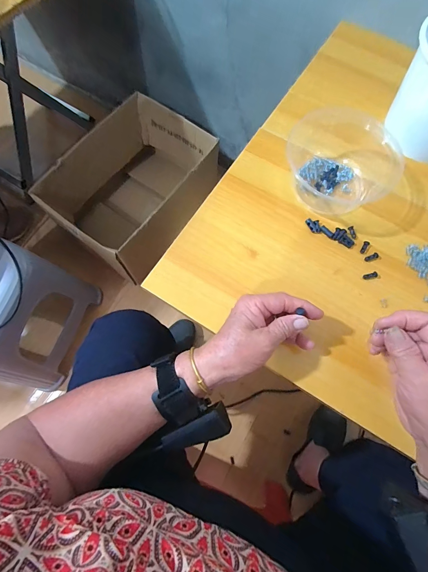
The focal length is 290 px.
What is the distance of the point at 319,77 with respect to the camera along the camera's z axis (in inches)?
17.83

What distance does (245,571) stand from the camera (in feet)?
0.65

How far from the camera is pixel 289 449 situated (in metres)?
0.71

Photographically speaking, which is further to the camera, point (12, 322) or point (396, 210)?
point (12, 322)

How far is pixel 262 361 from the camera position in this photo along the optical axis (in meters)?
0.26

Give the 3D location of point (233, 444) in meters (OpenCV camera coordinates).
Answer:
(0.049, 0.389, 0.705)

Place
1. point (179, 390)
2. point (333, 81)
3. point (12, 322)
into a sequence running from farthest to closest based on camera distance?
point (12, 322), point (333, 81), point (179, 390)

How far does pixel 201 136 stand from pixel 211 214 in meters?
0.53

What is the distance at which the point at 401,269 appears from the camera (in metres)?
0.35

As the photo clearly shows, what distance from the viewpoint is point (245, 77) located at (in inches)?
26.90

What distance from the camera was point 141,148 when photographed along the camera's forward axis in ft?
2.94

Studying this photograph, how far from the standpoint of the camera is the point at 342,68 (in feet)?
1.51

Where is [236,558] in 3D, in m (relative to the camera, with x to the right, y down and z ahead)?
(0.016, 0.193, 0.203)

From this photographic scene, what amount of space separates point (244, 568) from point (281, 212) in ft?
1.14

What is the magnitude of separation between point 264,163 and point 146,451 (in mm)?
388

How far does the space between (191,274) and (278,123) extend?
26.7cm

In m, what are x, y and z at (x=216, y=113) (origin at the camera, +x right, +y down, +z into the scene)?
(0.006, -0.478, 0.798)

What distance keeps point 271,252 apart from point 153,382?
0.661 feet

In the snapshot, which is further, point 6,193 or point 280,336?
point 6,193

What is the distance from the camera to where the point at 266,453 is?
704mm

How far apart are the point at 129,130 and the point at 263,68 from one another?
414 mm

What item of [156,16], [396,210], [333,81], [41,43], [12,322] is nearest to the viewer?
[396,210]

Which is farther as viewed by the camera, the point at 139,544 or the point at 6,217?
the point at 6,217
